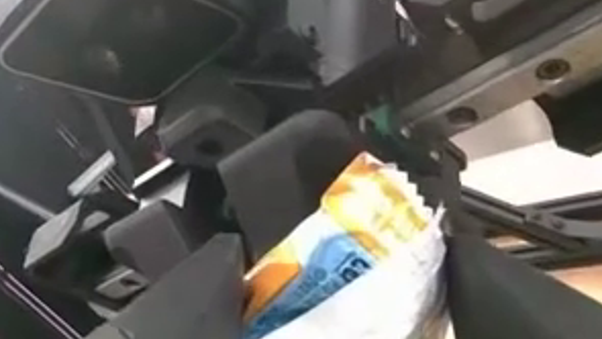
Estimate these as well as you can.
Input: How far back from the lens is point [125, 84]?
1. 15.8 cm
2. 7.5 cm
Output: 1. 15.8 cm
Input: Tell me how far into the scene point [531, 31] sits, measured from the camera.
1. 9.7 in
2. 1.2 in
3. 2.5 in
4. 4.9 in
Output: 4. 4.9 in
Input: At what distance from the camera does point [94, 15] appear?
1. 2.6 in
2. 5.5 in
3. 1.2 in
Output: 2. 5.5 in
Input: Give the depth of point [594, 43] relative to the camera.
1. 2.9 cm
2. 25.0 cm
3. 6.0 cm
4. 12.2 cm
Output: 4. 12.2 cm
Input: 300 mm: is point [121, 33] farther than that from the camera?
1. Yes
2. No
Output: 2. No
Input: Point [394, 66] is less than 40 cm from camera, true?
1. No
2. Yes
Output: 2. Yes
